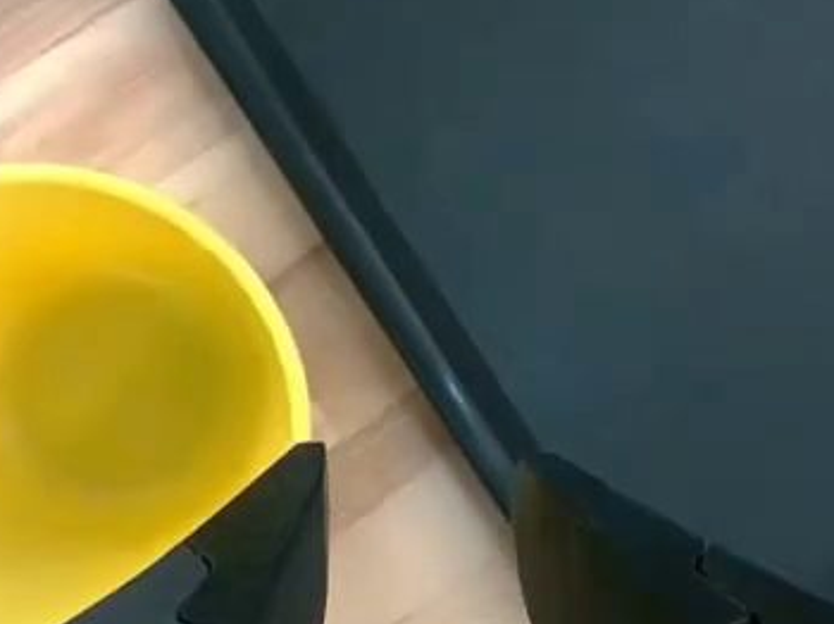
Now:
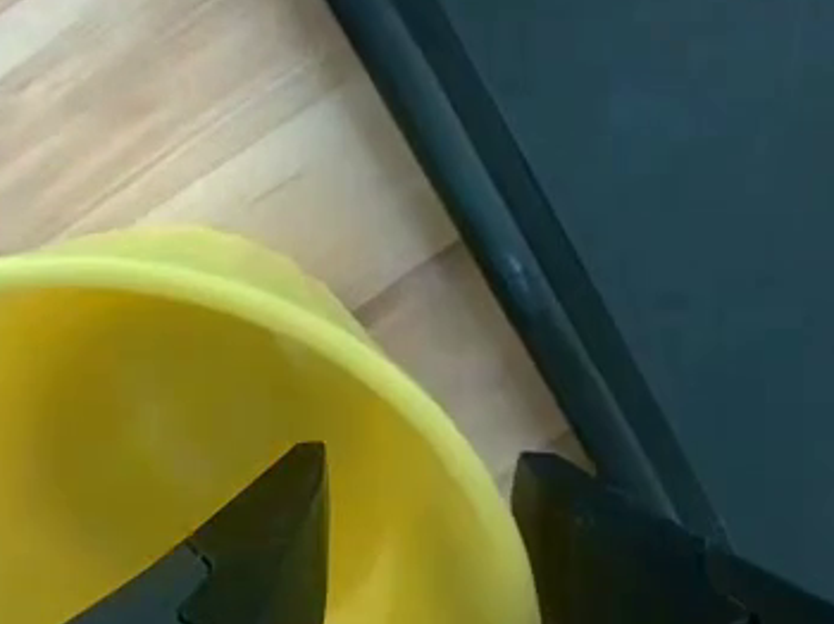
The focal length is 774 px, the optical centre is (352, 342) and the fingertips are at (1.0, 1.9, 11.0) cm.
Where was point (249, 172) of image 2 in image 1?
[169, 194]
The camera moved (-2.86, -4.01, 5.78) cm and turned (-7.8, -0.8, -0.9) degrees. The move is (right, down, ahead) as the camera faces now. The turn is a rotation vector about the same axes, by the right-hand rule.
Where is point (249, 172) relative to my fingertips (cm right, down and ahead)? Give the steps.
Same point in image 1: (169, 194)
Lens distortion: small
Without the rotation = (169, 194) rotated by (7.8, 0.8, 0.9) degrees = (177, 79)
Disparity in y = 79 − 172 = -93 px
Pixels from centre = 79 − 342 = -263 px
Depth = (focal length × move down − pixels from centre × move ahead) ÷ disparity = (774 × (-4.01) − (-263) × 5.78) ÷ (-93) = (-3103.74 − (-1520.14)) ÷ (-93) = -1583.6 ÷ (-93) = 17.0 cm
Right of the camera = (x − centre x) × depth ÷ focal length = (249 − 352) × 17.0 ÷ 774 = -2.3 cm
Down from the camera = (y − centre y) × depth ÷ focal length = (172 − 342) × 17.0 ÷ 774 = -3.7 cm
From the fingertips = (right, down, depth) − fingertips = (-2.3, -3.7, 17.0) − (1.0, 1.9, 11.0) = (-3.3, -5.6, 6.0) cm
Would the fingertips close on that exact spot? no
